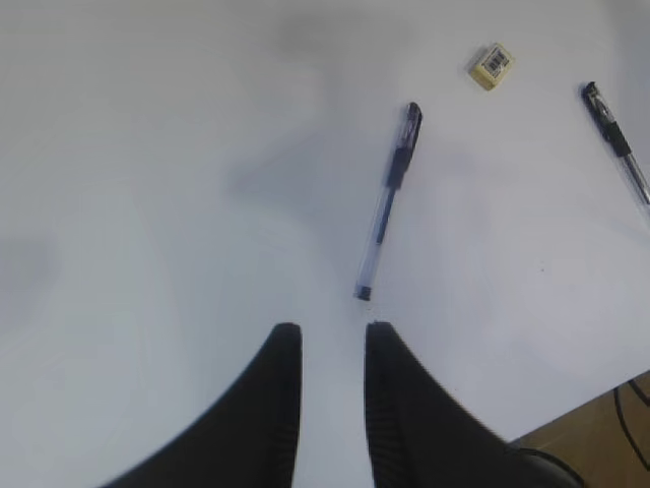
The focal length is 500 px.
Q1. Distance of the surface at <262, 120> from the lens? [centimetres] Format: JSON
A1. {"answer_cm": 33.6}

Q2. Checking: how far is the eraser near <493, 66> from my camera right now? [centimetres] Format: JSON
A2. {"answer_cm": 38.6}

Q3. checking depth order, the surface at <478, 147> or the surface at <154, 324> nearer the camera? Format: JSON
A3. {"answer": "surface at <154, 324>"}

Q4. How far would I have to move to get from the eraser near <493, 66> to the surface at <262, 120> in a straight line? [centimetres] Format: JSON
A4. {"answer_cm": 18.6}

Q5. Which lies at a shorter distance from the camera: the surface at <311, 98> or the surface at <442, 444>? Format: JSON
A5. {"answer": "surface at <442, 444>"}

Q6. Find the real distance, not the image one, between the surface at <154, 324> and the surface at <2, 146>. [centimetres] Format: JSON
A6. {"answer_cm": 13.3}

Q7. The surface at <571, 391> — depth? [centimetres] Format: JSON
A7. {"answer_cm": 37.3}

